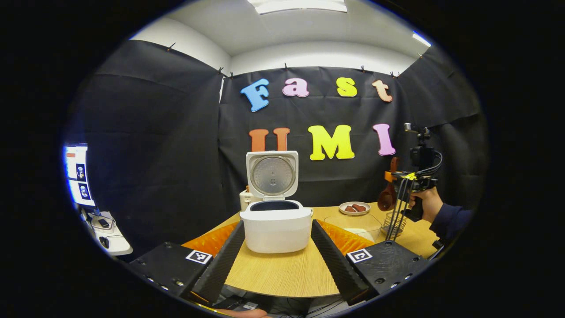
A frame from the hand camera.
How much further from the camera does the point at (169, 191) appear to be than the white rice cooker at (276, 229)? Reply in plain English. The distance from the camera to the point at (169, 191) exceeds that to the white rice cooker at (276, 229) by 0.289 meters.
How much further from the camera does the point at (258, 120) appear to be than the point at (290, 158)? Reply in plain English. The distance from the camera to the point at (258, 120) exceeds that to the point at (290, 158) by 0.459 meters.
From the camera, how far is the point at (325, 101)? Reply in plain English. Measured from the camera, the point at (325, 101) is 1.004 meters away.
